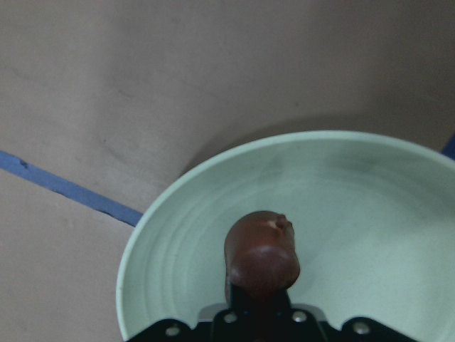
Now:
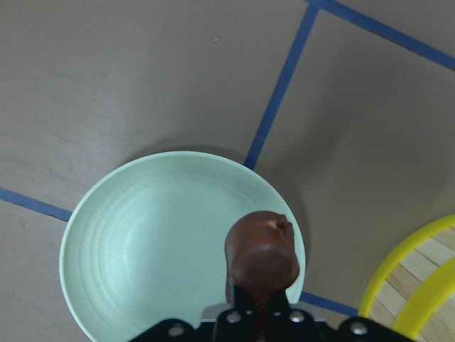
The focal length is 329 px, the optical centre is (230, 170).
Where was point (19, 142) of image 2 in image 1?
[55, 96]
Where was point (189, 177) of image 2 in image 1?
[335, 173]
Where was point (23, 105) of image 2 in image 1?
[59, 31]
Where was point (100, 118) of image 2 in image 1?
[186, 58]
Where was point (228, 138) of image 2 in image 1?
[418, 105]
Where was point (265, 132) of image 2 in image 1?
out of view
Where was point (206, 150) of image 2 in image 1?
[371, 125]
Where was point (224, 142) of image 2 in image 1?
[408, 111]
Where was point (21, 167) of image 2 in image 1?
[60, 136]
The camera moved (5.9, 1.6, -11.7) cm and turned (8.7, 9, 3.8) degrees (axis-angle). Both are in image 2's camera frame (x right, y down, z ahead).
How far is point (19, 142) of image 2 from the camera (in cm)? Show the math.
Match in image 1: (55, 96)
Lens distortion: small
Corrected for the turn = (55, 96) rotated by (-8.7, -9, -3.8) degrees = (-17, 157)
Shift in x = -17 - 19 = -36 px
Pixels from centre = -17 - 230 = -247 px
Depth = (focal length · move right - pixels from centre · move ahead) / shift = (329 · 5.9 - (-247) · (-11.7)) / (-36) = (1941.1 - 2889.9) / (-36) = -948.8 / (-36) = 26.4 cm
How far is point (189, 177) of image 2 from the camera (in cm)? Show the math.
Match in image 1: (335, 173)
Lens distortion: small
Corrected for the turn = (335, 173) rotated by (-8.7, -9, -3.8) degrees = (283, 217)
Shift in x = 283 - 189 = 94 px
Pixels from centre = 283 - 230 = 53 px
Depth = (focal length · move right - pixels from centre · move ahead) / shift = (329 · 5.9 - 53 · (-11.7)) / 94 = (1941.1 - (-620.1)) / 94 = 2561.2 / 94 = 27.2 cm
